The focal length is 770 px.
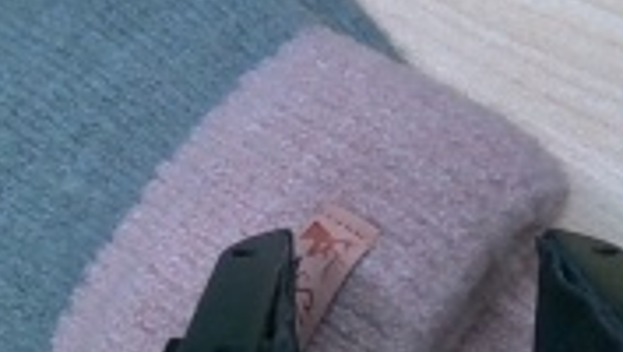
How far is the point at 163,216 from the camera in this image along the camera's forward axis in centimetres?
14.0

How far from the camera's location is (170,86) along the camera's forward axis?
0.154 m

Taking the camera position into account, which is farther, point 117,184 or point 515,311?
point 117,184

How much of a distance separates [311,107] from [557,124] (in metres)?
0.047

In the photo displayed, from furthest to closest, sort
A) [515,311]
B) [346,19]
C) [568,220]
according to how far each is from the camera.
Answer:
[346,19] > [568,220] > [515,311]

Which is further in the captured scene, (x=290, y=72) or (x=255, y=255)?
(x=290, y=72)

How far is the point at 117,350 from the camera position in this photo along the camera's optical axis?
0.115 m

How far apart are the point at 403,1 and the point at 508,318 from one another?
7.4cm

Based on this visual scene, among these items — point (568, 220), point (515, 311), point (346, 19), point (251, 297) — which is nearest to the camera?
point (251, 297)

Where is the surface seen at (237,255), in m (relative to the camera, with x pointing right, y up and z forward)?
(-0.009, -0.010, 0.092)

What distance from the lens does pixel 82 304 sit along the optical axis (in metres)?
0.139

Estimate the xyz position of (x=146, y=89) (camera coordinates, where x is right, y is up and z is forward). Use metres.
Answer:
(-0.033, 0.017, 0.155)

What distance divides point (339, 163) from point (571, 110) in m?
0.049

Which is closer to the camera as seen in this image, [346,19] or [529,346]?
[529,346]

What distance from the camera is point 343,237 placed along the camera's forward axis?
12.2cm

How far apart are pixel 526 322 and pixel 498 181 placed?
23 mm

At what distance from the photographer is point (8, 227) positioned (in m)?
0.152

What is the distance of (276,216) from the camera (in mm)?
123

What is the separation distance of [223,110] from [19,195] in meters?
0.045

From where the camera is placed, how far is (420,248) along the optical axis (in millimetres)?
119

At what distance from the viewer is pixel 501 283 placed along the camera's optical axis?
116mm

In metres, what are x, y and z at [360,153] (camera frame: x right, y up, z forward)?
(0.008, 0.004, 0.130)

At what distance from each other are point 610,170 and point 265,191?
0.064 metres
